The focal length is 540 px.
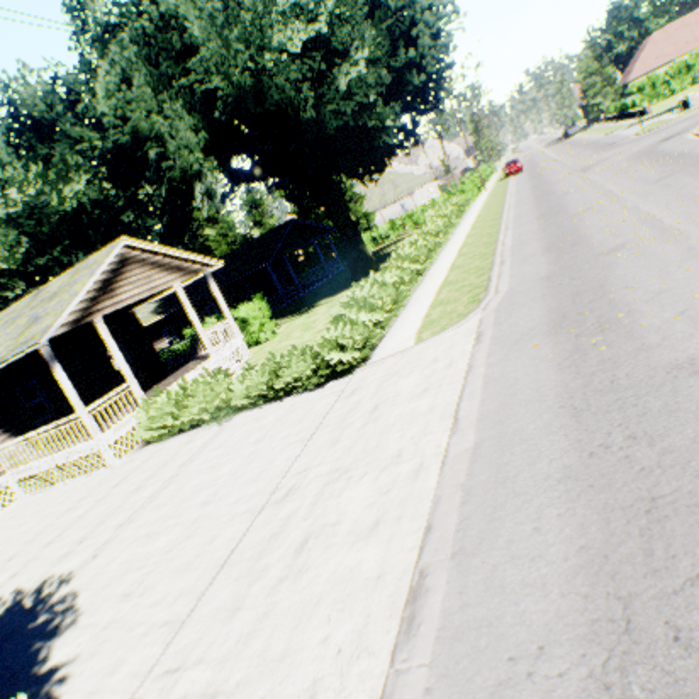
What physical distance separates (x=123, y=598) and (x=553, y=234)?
59.0ft

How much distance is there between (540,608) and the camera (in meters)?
4.78

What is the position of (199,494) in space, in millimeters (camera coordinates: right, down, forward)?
(-3155, 3036, 11003)

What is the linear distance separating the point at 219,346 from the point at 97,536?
49.4 ft

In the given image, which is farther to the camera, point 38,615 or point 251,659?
point 38,615

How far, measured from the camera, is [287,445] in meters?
11.5

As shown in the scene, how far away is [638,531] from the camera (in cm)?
517

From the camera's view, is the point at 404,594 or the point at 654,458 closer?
the point at 404,594

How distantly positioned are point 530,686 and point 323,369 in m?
11.2

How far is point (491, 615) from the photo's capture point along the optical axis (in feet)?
16.1

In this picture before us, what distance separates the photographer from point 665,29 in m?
78.6

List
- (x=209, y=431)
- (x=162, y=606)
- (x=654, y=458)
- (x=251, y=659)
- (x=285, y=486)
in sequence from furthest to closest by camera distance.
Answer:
1. (x=209, y=431)
2. (x=285, y=486)
3. (x=162, y=606)
4. (x=654, y=458)
5. (x=251, y=659)

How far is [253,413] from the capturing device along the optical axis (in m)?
15.3

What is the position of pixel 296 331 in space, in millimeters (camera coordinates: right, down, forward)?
(-2715, -847, 26587)

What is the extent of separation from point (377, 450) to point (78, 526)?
8.23 metres

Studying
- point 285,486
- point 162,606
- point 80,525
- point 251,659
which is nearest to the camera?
point 251,659

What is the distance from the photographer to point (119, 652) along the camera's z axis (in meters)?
6.76

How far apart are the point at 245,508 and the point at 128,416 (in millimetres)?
9928

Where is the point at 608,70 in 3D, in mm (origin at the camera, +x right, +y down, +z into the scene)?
(34734, -37878, 78707)

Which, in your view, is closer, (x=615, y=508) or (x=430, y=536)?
(x=615, y=508)

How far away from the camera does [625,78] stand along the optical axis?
264 ft

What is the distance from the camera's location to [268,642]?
5.68m

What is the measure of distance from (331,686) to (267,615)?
1.52 m
